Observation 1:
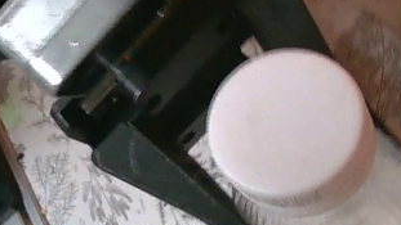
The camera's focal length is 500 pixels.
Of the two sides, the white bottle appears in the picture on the right.
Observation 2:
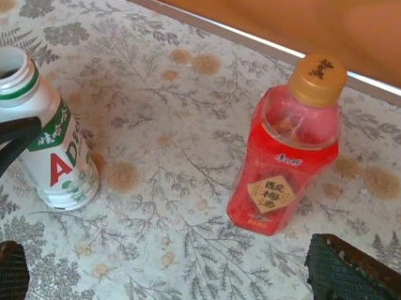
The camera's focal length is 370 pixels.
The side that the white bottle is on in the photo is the left.
